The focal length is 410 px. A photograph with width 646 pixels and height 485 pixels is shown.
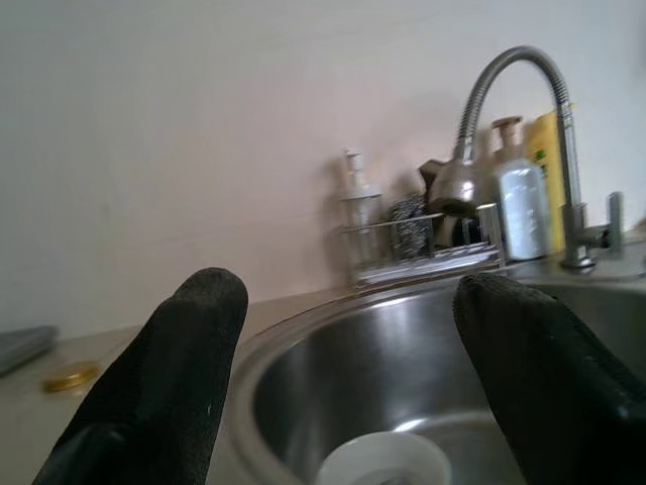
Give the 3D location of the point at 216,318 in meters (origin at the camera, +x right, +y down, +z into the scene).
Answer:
(-0.021, 0.014, 0.079)

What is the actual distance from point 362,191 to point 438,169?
9.8 centimetres

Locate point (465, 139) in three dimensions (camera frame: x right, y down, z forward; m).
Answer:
(0.124, -0.091, 0.360)

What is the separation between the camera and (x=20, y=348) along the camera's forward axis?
0.49 metres

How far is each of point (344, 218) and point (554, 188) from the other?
284mm

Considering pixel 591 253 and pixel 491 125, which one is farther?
pixel 491 125

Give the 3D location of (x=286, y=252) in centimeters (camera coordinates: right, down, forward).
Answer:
(-5.4, 1.2, 58.1)

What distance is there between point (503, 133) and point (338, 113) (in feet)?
0.72

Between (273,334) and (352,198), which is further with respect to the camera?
(352,198)

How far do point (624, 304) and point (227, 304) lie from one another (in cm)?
43.9

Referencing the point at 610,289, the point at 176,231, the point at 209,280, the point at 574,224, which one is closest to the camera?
the point at 209,280

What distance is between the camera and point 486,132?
1.874 feet

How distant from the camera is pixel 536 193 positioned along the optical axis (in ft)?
1.71

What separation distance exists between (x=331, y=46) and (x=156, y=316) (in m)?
0.56

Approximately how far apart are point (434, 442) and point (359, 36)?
521 millimetres

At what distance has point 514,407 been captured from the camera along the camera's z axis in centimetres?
7.6

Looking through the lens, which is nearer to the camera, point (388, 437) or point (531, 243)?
point (388, 437)

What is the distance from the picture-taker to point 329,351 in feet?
1.46

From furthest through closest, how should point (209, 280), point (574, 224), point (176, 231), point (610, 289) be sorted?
point (176, 231) > point (574, 224) > point (610, 289) > point (209, 280)

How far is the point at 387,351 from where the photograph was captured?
0.48 meters

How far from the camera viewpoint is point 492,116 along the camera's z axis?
574 mm

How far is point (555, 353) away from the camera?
65 mm

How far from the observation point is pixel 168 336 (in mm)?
68
